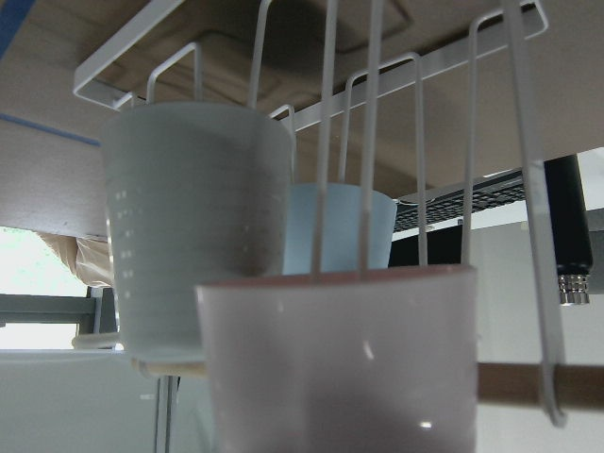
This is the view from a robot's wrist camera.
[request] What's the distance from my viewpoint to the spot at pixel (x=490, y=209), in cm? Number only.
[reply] 94.6
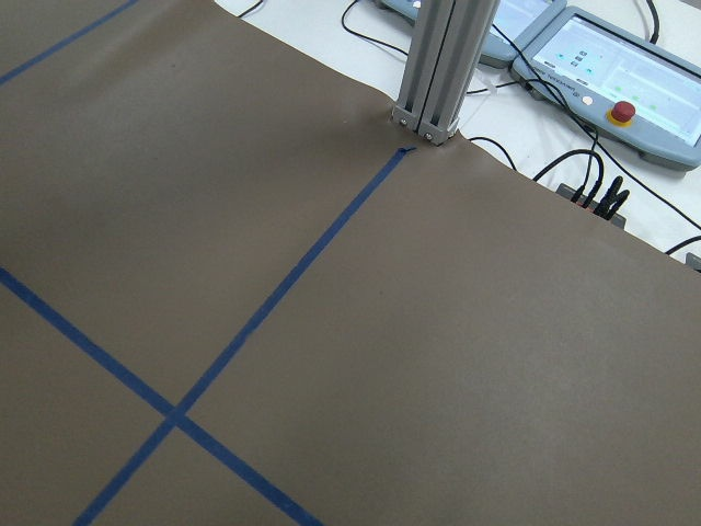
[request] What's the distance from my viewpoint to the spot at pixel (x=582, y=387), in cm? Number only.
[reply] 43.3
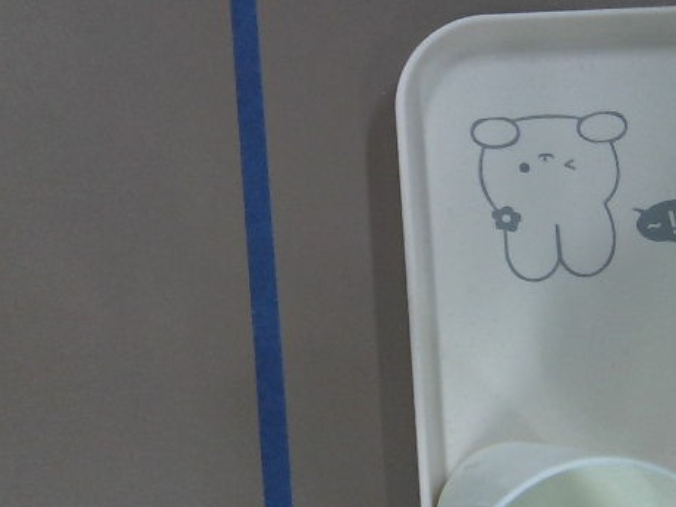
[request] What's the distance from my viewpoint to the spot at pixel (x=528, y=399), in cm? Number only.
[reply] 24.7
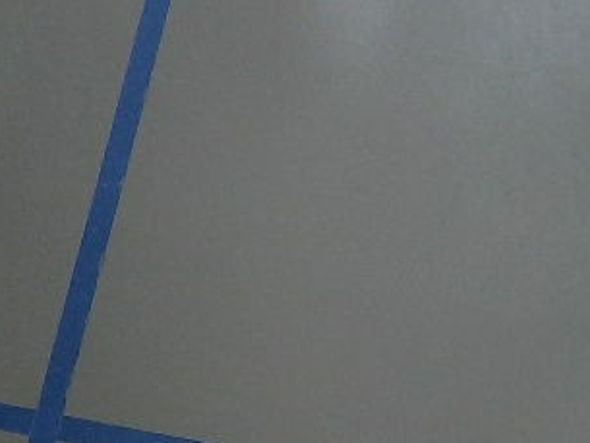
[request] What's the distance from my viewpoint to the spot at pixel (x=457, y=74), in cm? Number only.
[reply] 42.4
